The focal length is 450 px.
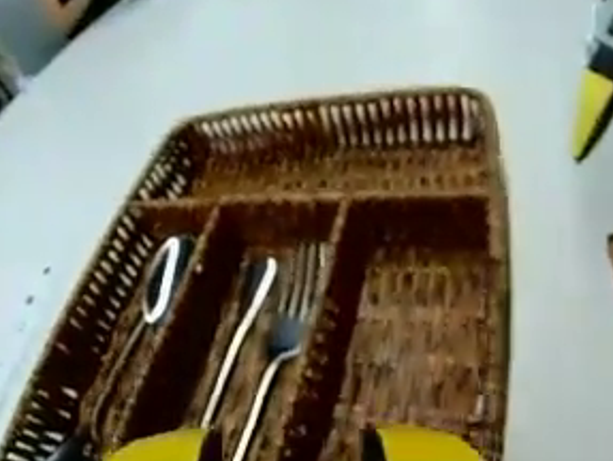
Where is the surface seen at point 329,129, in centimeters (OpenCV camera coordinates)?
(1.8, -7.5, 33.0)

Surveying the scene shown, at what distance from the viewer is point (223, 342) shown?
25.7cm

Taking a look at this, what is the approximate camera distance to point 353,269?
0.247m

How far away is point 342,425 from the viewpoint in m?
0.207

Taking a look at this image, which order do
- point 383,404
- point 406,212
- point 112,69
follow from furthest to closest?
point 112,69 → point 406,212 → point 383,404

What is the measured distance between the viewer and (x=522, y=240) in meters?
0.250

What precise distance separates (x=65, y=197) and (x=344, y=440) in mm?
403

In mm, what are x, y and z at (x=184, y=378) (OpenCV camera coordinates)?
(-67, 83, 237)

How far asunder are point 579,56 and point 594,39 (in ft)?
0.613

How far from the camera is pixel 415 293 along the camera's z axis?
0.243m

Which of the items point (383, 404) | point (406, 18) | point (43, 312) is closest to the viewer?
point (383, 404)

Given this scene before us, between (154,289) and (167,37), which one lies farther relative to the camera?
(167,37)

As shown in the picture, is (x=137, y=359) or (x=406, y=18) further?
(x=406, y=18)

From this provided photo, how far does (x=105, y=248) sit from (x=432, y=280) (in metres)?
0.211

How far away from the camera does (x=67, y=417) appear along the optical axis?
24.1cm

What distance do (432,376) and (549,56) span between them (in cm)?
32.1

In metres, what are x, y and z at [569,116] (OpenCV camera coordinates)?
(0.205, -0.088, 0.301)

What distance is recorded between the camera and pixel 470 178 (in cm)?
28.5

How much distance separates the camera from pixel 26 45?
1.192 m

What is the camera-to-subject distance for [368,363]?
22.5cm

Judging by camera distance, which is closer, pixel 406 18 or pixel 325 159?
pixel 325 159

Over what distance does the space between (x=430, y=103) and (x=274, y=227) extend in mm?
135

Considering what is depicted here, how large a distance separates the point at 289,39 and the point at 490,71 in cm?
25.8
